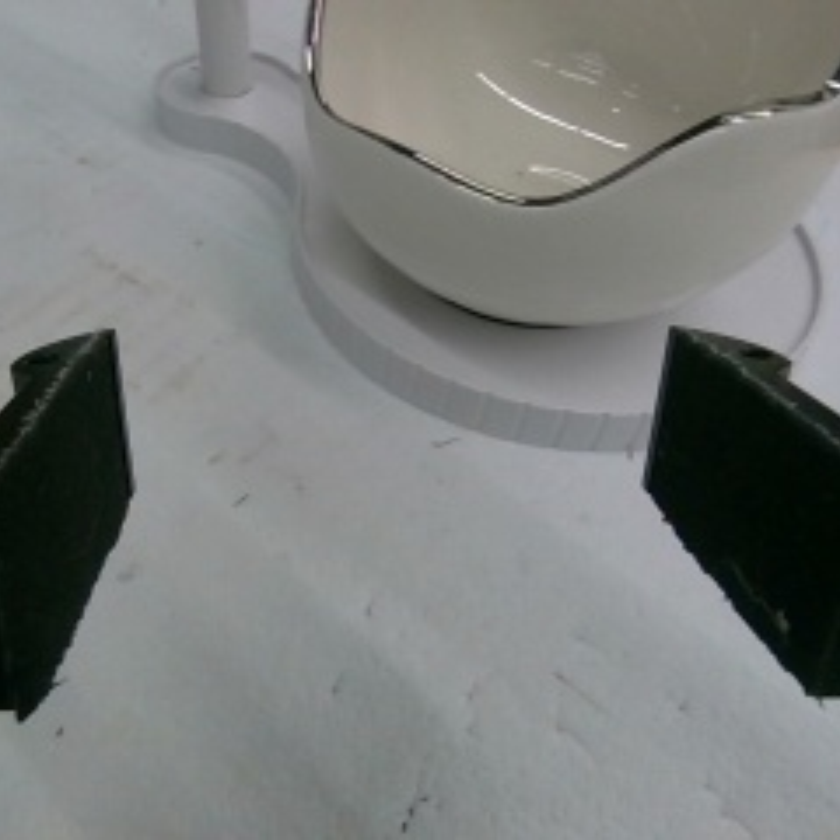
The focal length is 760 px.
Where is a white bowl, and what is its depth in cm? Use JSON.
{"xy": [579, 148], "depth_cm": 23.6}
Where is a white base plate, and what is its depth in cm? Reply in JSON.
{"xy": [544, 386], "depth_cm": 20.2}
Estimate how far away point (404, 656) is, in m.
0.165
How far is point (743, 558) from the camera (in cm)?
9.2
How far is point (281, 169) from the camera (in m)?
0.277
